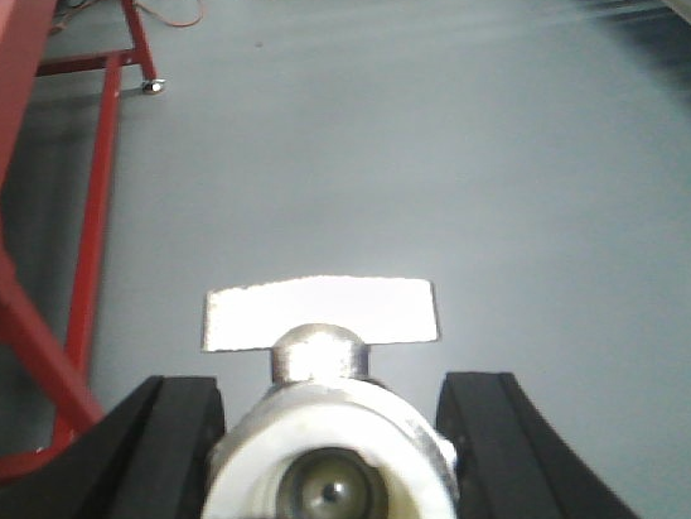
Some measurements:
depth of the flat silver handle at x=322, y=315 ... 0.24 m.
the point at x=482, y=155 to the point at x=637, y=429 dist ... 0.83 m.
spatial distance the flat silver handle at x=322, y=315 to the valve at x=336, y=465 ... 0.12 m.
the valve at x=336, y=465 distance from viewpoint ... 0.13 m.
